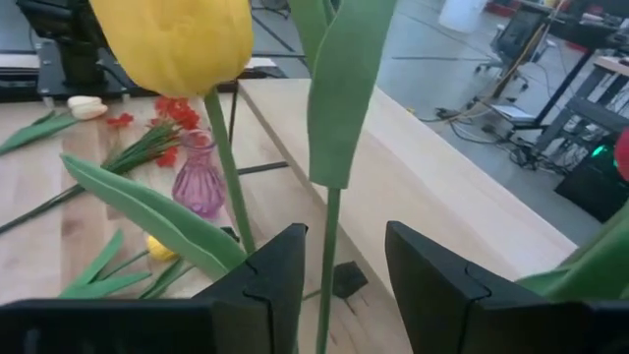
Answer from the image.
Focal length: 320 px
<question>For the fingers to point straight at the green stem located at [212, 103], how much horizontal and vertical travel is needed?
a) left: 4.0 centimetres and down: 4.4 centimetres
b) right: 4.0 centimetres and up: 4.4 centimetres
c) right: 4.0 centimetres and down: 4.4 centimetres
d) left: 4.0 centimetres and up: 4.4 centimetres</question>
<answer>d</answer>
<question>Gripper needs to go left or right to reach the small purple vase?
a) right
b) left</question>
<answer>b</answer>
<question>Suppose you drive the end effector forward by 10 centimetres. Would you still come up short of the small purple vase?
a) No
b) Yes</question>
<answer>b</answer>
